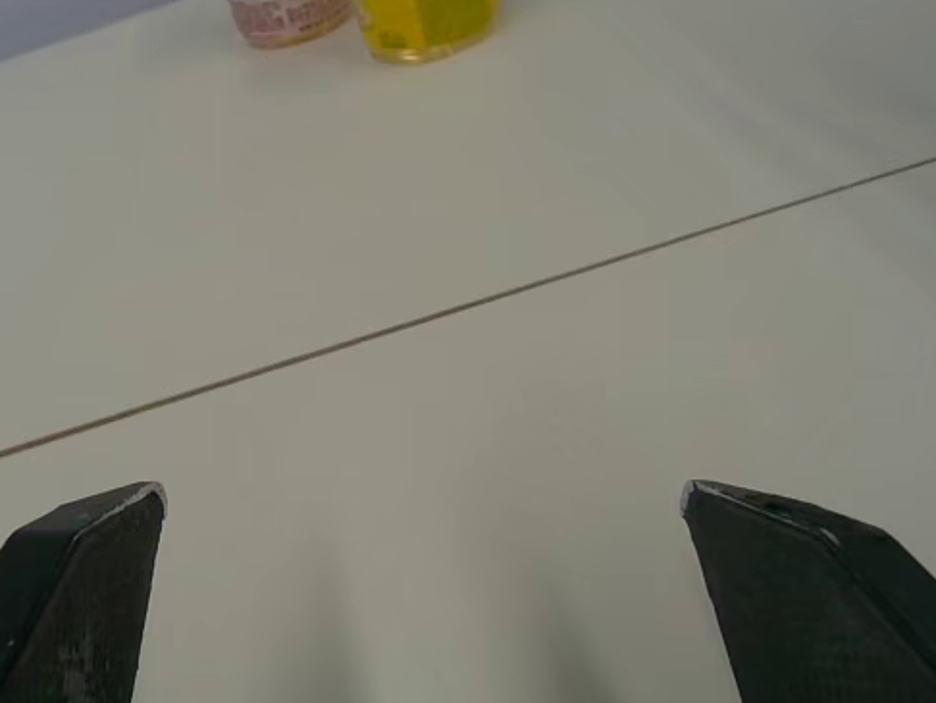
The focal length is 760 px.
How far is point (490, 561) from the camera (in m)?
0.153
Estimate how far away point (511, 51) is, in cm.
31.8
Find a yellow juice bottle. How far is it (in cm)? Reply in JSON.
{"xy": [422, 18], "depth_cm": 31.3}
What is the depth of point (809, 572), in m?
0.073
